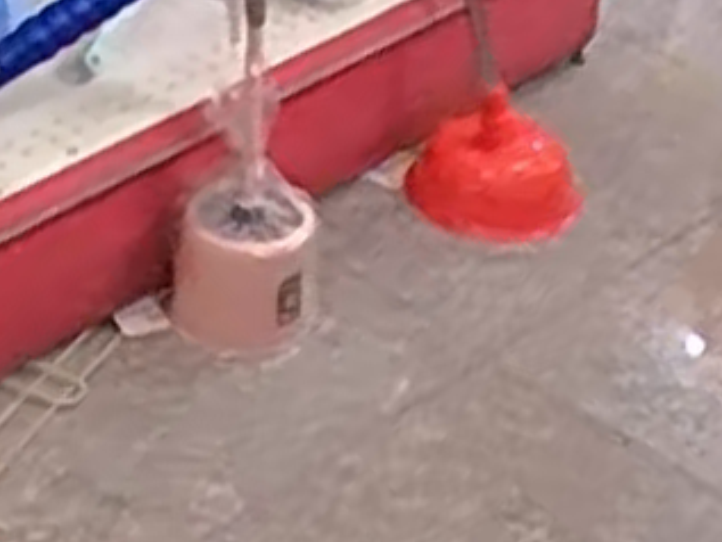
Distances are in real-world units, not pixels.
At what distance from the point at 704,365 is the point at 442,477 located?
262 mm

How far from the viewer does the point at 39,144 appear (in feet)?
3.96

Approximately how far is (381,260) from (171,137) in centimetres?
22.5

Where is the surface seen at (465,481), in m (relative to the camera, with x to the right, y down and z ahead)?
(0.074, 0.150, 1.206)

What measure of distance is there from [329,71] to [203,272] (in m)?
0.36

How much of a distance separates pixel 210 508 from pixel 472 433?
218mm

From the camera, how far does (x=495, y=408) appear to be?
1.26m

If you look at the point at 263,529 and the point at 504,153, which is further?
the point at 504,153

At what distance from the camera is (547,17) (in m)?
1.71

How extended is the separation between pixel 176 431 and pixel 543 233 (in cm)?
39.6

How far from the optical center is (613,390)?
1.30 meters

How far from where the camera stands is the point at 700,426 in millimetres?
1288

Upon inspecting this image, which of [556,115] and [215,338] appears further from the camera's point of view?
[556,115]

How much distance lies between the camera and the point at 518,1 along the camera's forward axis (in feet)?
5.48

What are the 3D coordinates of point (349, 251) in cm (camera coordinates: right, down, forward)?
(-1.0, -1.7, 140.7)

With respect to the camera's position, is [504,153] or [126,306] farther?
[504,153]

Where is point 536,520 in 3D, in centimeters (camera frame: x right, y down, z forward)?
(12.2, 17.3, 118.2)

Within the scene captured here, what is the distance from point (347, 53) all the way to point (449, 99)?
0.11 meters

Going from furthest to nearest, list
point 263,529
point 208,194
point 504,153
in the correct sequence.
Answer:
point 504,153 > point 208,194 > point 263,529

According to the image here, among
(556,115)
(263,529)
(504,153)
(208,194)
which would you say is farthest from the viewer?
(556,115)

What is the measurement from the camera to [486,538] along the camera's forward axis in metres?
1.16

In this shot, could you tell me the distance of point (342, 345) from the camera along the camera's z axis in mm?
1302

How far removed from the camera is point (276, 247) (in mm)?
1258
